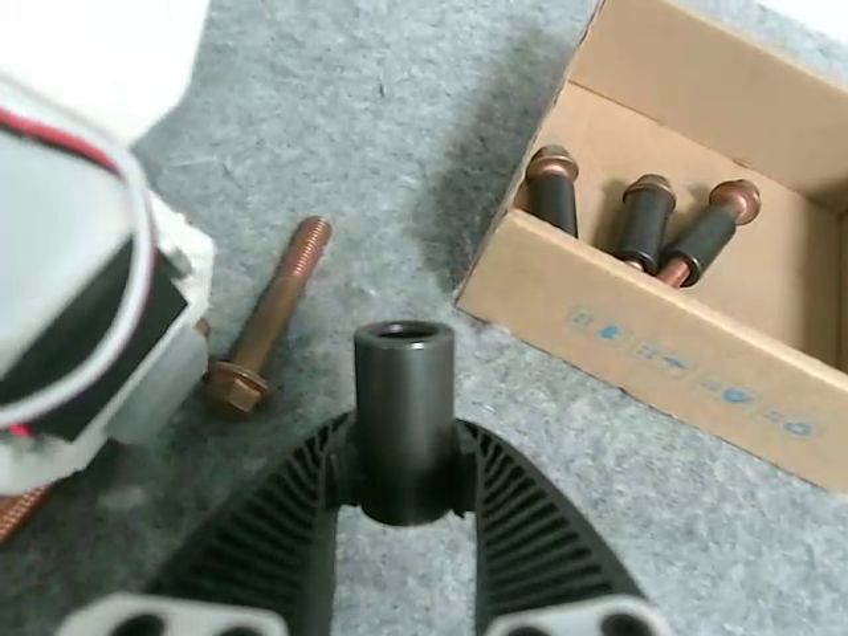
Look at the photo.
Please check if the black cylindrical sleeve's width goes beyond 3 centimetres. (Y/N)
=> N.
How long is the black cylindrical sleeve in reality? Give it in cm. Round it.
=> 4
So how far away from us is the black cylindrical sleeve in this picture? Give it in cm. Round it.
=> 11
